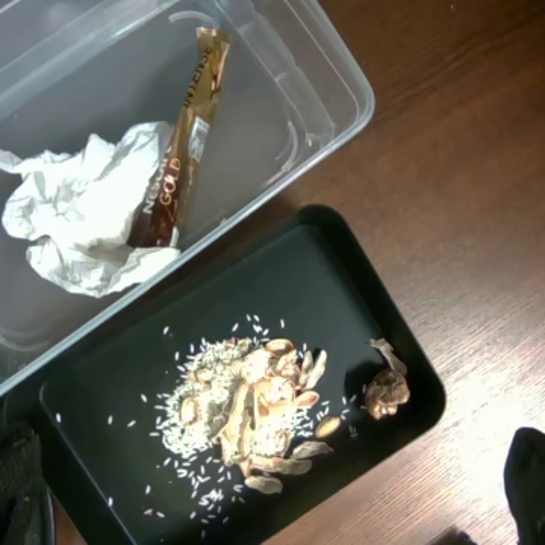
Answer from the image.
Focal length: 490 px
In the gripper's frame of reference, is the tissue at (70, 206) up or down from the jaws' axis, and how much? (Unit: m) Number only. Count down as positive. 0.022
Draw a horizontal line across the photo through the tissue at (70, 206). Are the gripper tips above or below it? Below
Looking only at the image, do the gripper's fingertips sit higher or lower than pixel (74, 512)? Higher
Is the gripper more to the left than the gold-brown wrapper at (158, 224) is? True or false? False
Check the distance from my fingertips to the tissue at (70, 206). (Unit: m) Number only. 0.267
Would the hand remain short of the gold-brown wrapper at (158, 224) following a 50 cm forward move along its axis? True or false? False
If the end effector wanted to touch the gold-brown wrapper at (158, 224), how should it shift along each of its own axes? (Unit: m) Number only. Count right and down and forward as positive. [-0.077, 0.038, 0.242]
